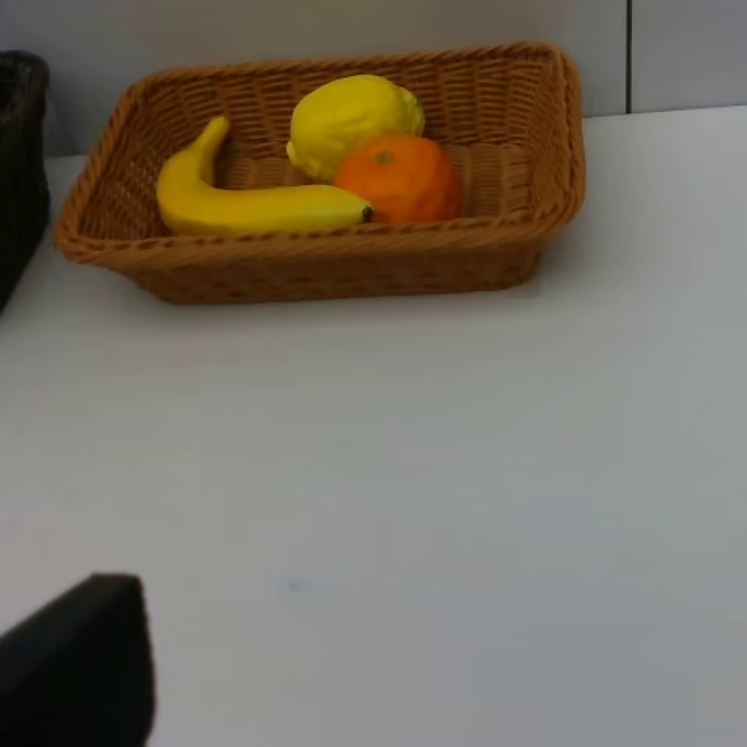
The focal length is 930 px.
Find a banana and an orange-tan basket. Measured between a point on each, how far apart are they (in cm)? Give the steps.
Banana: pixel (251, 207), depth ≈ 54.0 cm
Orange-tan basket: pixel (344, 265), depth ≈ 52.9 cm
Offset across the image ≈ 6.5 cm
Depth offset = 54.0 − 52.9 = 1.1 cm
Distance = √(offset across the image² + depth offset²) = √(6.5² + 1.1²) = 6.6 cm
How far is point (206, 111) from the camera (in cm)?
65.0
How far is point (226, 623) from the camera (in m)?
0.429
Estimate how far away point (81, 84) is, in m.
0.660
